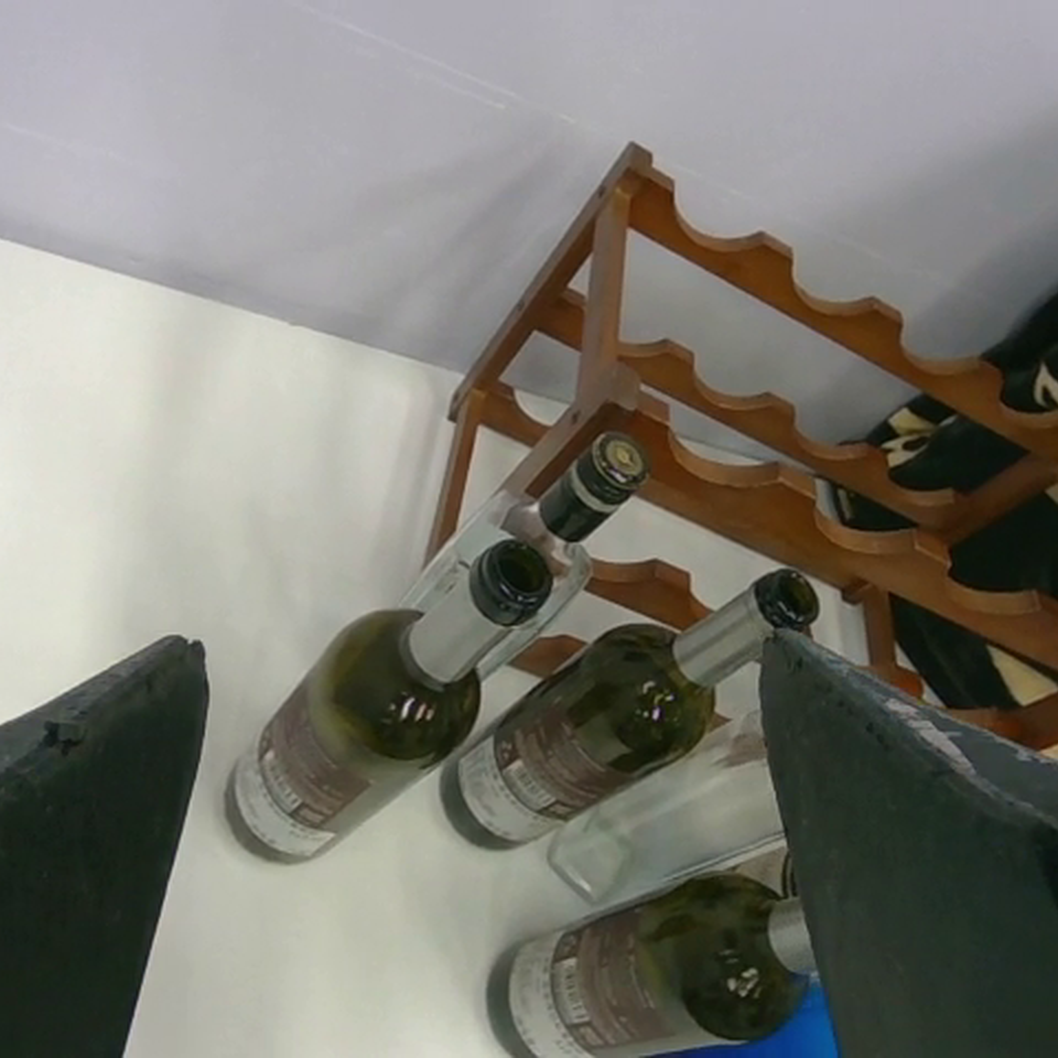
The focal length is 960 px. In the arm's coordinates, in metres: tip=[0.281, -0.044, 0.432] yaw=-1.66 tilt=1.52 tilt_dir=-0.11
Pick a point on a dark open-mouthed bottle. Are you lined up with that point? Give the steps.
Dark open-mouthed bottle: at (375, 717)
Where the gripper would land, going straight down: (95, 1033)
Gap right in the image ≈ 0.064 m
Gap up in the image ≈ 0.097 m
Image right, in the arm's axes = (cos(yaw), sin(yaw)) = (cos(-1.66), sin(-1.66)) = (-0.089, -0.996)
Image up, in the arm's axes = (-sin(yaw), cos(yaw)) = (0.996, -0.089)
Move = gap right × image right + gap up × image up = 0.064 × (-0.089, -0.996) + 0.097 × (0.996, -0.089) = (0.091, -0.072) m
Target = tip + move = (0.281, -0.044) + (0.091, -0.072) = (0.372, -0.116) m
Length of the move = √(0.091² + (-0.072)²) = 0.116 m
Lined up (within 0.02 m)? 0.116 ≥ 0.02, so no
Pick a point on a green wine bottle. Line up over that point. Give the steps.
Green wine bottle: at (616, 715)
Where the gripper would land, going straight down: (95, 1033)
Gap right in the image ≈ 0.191 m
Gap up in the image ≈ 0.130 m
Image right, in the arm's axes = (cos(yaw), sin(yaw)) = (cos(-1.66), sin(-1.66)) = (-0.089, -0.996)
Image up, in the arm's axes = (-sin(yaw), cos(yaw)) = (0.996, -0.089)
Move = gap right × image right + gap up × image up = 0.191 × (-0.089, -0.996) + 0.130 × (0.996, -0.089) = (0.112, -0.202) m
Target = tip + move = (0.281, -0.044) + (0.112, -0.202) = (0.393, -0.246) m
Length of the move = √(0.112² + (-0.202)²) = 0.231 m
Lined up before the move (within 0.02 m)? 0.231 ≥ 0.02, so no
